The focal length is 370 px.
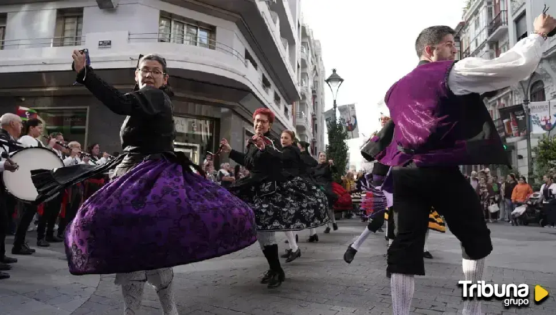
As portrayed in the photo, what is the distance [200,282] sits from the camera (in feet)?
13.9

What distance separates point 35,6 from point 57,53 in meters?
2.78

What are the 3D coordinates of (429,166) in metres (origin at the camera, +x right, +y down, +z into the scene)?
(0.97, 0.06, 2.40)

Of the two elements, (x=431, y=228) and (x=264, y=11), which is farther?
(x=264, y=11)

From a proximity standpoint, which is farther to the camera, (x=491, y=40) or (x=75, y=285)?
(x=491, y=40)

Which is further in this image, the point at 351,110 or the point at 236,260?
the point at 351,110

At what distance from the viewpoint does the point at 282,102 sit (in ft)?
94.9

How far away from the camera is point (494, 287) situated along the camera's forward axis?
2709 mm

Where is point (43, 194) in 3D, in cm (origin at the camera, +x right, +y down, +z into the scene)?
(-155, 24, 247)

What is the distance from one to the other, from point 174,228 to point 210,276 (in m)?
2.77

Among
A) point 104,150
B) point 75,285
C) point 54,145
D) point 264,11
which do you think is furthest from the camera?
point 264,11

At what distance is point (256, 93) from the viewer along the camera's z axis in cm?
1873

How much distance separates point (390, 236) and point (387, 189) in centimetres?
284

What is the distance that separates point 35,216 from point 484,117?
35.4 ft

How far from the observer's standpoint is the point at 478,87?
7.33 ft

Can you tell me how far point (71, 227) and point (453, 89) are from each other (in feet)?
7.96

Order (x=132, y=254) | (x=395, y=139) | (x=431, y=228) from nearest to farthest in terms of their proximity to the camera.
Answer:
(x=132, y=254)
(x=395, y=139)
(x=431, y=228)

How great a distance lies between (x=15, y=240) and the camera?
5.64 metres

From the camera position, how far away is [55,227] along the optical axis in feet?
30.6

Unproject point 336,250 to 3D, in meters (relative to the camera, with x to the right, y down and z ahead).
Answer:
(1.05, 1.67, 6.71)

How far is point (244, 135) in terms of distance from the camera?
19094 millimetres

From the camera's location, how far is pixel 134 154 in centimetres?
249

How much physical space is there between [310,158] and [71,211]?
16.3 ft
